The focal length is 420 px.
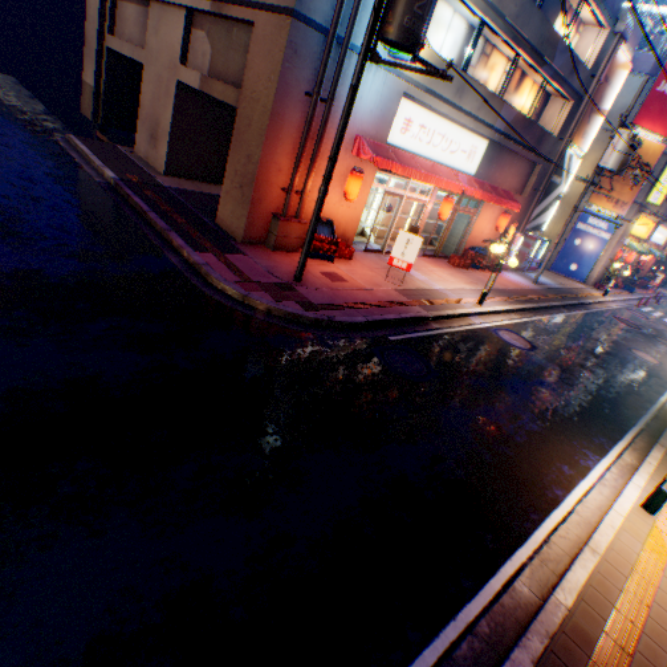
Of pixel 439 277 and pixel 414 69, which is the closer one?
pixel 414 69

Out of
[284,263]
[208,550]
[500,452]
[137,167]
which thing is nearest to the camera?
[208,550]

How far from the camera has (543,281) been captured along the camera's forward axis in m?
23.4

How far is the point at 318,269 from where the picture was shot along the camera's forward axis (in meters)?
12.7

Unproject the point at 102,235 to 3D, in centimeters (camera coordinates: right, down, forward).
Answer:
(-541, -233, 1059)

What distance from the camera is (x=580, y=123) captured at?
20128 millimetres

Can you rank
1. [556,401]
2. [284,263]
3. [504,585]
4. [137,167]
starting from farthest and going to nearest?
[137,167], [284,263], [556,401], [504,585]

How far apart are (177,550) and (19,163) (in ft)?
44.7

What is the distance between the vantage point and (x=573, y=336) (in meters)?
16.2

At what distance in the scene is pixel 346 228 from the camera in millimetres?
14794

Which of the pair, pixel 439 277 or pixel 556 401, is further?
pixel 439 277

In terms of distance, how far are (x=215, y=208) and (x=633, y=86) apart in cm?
2457

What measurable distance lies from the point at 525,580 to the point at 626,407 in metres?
8.54

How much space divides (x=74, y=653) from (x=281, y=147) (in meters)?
11.2

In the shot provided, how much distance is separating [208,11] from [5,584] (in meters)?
14.7

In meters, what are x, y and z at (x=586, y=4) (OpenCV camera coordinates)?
(10.36, -13.39, 16.55)

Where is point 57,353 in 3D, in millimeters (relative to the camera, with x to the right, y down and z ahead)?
(-3927, 287, 6467)

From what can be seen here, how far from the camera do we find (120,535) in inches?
172

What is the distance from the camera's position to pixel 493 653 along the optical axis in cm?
428

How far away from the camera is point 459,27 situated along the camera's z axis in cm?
1444

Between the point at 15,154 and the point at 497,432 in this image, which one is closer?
the point at 497,432

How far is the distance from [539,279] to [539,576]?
70.9ft

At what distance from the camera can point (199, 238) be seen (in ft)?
38.9
